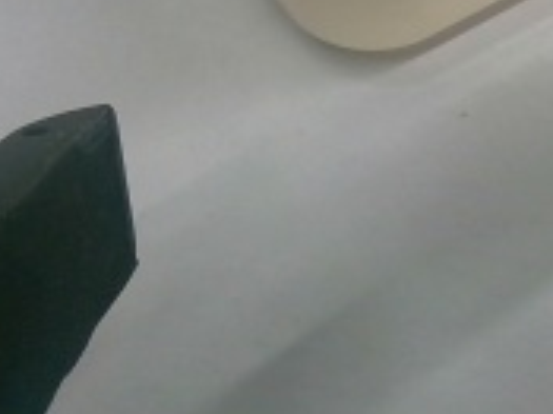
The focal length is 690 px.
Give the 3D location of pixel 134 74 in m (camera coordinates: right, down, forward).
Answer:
(-0.031, -0.030, 0.162)

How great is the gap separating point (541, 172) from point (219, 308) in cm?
6.9

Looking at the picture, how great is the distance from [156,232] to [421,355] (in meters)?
0.06

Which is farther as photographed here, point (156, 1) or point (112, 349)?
point (156, 1)

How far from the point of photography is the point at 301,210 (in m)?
0.14

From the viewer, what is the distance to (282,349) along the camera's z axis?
12.2cm

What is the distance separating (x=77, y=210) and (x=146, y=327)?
0.05m

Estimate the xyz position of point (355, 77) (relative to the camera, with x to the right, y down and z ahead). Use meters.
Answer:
(0.018, -0.029, 0.153)

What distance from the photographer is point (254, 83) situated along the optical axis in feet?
0.51

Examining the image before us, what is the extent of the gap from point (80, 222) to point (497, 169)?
84 millimetres

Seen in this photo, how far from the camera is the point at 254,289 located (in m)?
0.13

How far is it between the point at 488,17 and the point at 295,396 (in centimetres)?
9.8

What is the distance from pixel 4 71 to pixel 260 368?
0.10m

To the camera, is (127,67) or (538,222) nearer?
(538,222)

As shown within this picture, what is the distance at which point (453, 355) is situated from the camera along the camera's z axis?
11.7 centimetres

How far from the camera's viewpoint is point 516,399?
0.367ft

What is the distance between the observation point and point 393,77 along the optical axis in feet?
0.50

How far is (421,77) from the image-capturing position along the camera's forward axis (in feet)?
0.49

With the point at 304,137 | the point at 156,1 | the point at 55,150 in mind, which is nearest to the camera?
the point at 55,150

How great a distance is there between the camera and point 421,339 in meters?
0.12

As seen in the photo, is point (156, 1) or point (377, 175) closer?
point (377, 175)

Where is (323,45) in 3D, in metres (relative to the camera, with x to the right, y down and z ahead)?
(0.011, -0.038, 0.159)

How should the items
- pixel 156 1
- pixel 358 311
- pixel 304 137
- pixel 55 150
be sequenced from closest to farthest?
1. pixel 55 150
2. pixel 358 311
3. pixel 304 137
4. pixel 156 1
